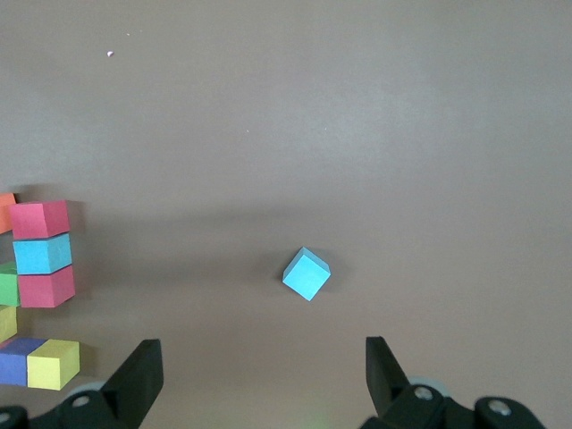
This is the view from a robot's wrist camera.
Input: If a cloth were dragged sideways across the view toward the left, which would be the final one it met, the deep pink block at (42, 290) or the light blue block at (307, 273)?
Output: The deep pink block
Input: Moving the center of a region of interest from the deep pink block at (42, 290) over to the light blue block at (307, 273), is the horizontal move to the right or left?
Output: Right
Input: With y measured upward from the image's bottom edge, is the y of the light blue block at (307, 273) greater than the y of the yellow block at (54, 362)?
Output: Yes
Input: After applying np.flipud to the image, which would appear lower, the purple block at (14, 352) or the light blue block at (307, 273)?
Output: The light blue block
